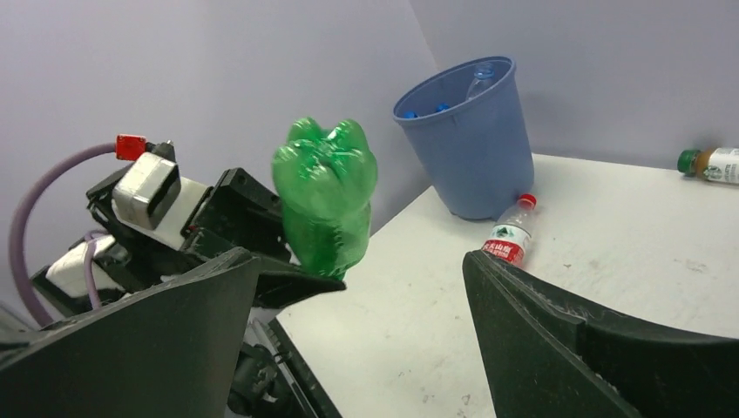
(1) What's the camera depth reading for the spot at pixel (329, 270)?
Solution: Maybe 287mm.
(2) Estimate the camera's range to the spot at pixel (426, 229).
Solution: It's about 867mm away.
(3) What's the z-distance of the spot at pixel (342, 69) from the camera?
Solution: 863mm, roughly.
(4) Kindly provide the distance between the spot at pixel (346, 300) and the spot at pixel (342, 69).
Solution: It comes to 516mm.
(5) How far does the spot at pixel (433, 266) lie from the point of view of this shot?
Solution: About 757mm from the camera.
(6) Estimate the camera's range to the spot at pixel (86, 94).
Solution: I'd estimate 641mm.
(7) Tell me how far into the scene the spot at pixel (654, 178) sits, measured from the camera.
Solution: Estimated at 671mm.
(8) Report the depth value at the spot at pixel (346, 300).
Solution: It's roughly 800mm from the lens.
